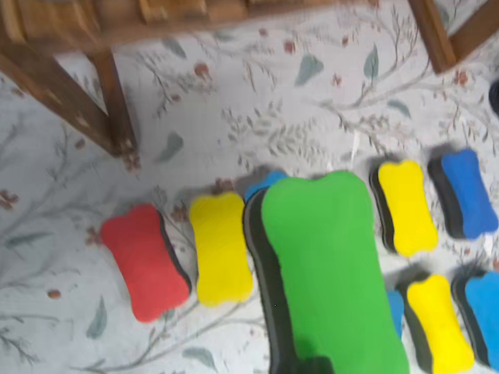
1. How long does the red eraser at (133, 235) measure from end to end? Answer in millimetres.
65 mm
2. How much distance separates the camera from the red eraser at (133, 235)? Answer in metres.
0.229 m
